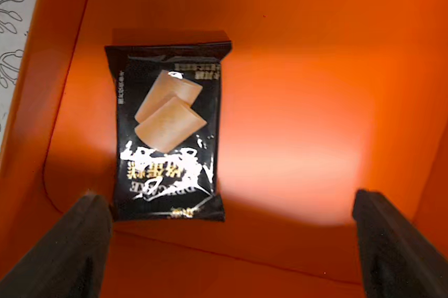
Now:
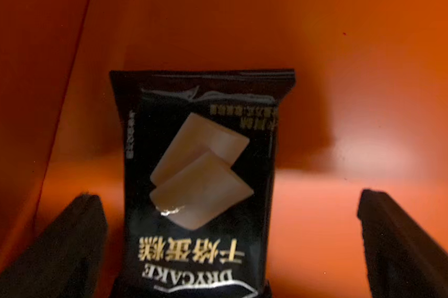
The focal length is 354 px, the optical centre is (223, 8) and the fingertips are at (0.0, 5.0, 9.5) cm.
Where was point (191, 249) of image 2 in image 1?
[164, 167]
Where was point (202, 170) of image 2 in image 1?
[171, 109]
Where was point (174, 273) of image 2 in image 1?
[153, 186]
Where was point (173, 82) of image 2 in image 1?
[149, 51]
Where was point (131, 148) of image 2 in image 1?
[122, 96]
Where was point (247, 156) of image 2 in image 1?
[200, 98]
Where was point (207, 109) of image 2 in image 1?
[173, 67]
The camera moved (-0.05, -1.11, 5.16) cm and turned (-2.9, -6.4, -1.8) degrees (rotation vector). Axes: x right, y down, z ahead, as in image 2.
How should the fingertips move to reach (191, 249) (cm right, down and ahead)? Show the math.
Match in image 1: (164, 167)
Lens distortion: small
Corrected for the turn = (164, 167) rotated by (2.9, 6.4, 1.8) degrees = (200, 143)
Disparity in y = 143 - 249 = -106 px
Pixels from centre = 143 - 8 = 135 px
Depth = (focal length * move down - pixels from centre * move ahead) / disparity = (354 * (-1.11) - 135 * 5.16) / (-106) = (-392.94 - 696.6) / (-106) = -1089.54 / (-106) = 10.3 cm
Right of the camera ≈ -1.0 cm
Down from the camera ≈ 6.6 cm
Offset = (right, down, depth) - fingertips = (-1.0, 6.6, 10.3) - (0.0, 5.0, 9.5) = (-1.0, 1.6, 0.8) cm
If I closed now, would that point be between the fingertips? maybe
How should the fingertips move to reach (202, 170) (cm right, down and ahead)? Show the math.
Match in image 1: (171, 109)
Lens distortion: small
Corrected for the turn = (171, 109) rotated by (2.9, 6.4, 1.8) degrees = (209, 88)
Disparity in y = 88 - 170 = -82 px
Pixels from centre = 88 - 8 = 80 px
Depth = (focal length * move down - pixels from centre * move ahead) / disparity = (354 * (-1.11) - 80 * 5.16) / (-82) = (-392.94 - 412.8) / (-82) = -805.74 / (-82) = 9.8 cm
Right of the camera ≈ -0.6 cm
Down from the camera ≈ 4.2 cm
Offset = (right, down, depth) - fingertips = (-0.6, 4.2, 9.8) - (0.0, 5.0, 9.5) = (-0.6, -0.8, 0.3) cm
If I closed now, would that point be between the fingertips? maybe
